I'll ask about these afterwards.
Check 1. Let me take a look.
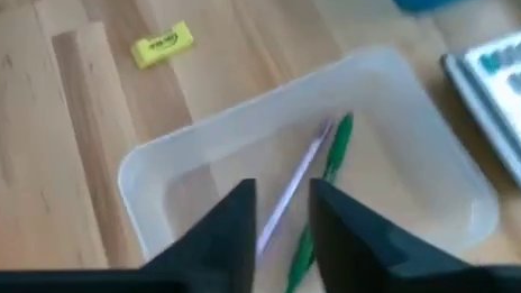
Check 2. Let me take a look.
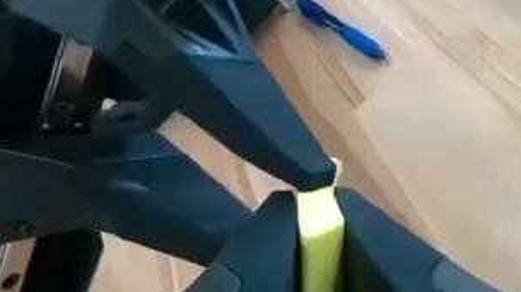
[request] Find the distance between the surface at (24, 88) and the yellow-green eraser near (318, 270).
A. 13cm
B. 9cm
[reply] B
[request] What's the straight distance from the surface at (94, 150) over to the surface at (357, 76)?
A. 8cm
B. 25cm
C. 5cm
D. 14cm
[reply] B
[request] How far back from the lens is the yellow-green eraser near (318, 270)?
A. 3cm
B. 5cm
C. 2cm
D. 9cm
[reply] D
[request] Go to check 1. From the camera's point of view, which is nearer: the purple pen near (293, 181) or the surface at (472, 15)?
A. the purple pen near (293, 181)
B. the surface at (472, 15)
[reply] A
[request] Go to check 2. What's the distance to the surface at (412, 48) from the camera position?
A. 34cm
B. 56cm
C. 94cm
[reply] A
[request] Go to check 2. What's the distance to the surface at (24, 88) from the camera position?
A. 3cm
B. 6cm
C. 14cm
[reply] C
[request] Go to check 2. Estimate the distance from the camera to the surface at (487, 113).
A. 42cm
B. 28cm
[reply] B
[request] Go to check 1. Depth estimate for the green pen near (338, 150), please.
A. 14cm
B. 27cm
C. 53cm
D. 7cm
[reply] B
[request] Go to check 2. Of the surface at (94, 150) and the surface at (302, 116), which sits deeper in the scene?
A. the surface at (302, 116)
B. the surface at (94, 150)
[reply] A
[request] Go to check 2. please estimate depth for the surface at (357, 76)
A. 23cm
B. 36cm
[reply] B
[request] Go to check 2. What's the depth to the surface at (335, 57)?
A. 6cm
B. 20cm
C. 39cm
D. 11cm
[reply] C
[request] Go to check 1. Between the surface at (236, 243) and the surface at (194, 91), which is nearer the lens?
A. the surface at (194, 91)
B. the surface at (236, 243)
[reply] B
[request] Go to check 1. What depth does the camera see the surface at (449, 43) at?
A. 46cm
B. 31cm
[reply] B
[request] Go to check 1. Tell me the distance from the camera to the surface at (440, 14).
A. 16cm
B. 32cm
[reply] B
